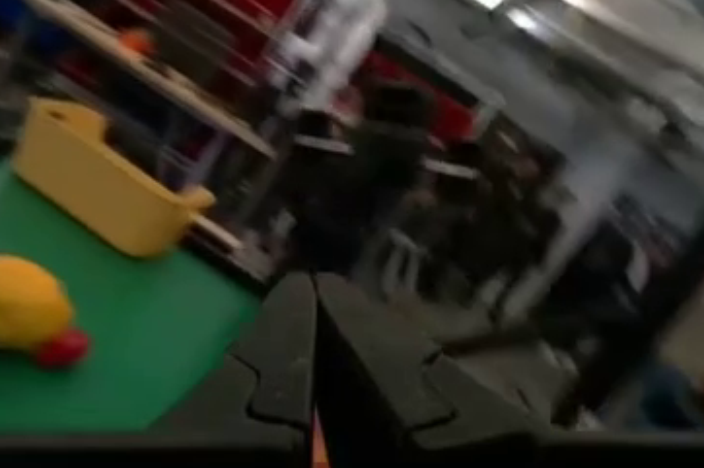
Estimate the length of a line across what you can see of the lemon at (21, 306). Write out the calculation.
Real size ~ 5.4 cm
Edge pixels: (7, 348), (37, 264)
Apparent size = sqrt((37 - 7)**2 + (348 - 264)**2) = 89 px
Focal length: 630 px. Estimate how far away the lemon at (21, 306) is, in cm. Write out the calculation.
Depth = focal length * real size / apparent size = 630 * 5.4 / 89 = 38.2 cm
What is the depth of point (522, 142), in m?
4.474
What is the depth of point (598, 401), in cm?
73.6
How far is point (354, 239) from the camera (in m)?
0.738
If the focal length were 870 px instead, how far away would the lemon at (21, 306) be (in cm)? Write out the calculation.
Depth = focal length * real size / apparent size = 870 * 5.4 / 89 = 52.8 cm
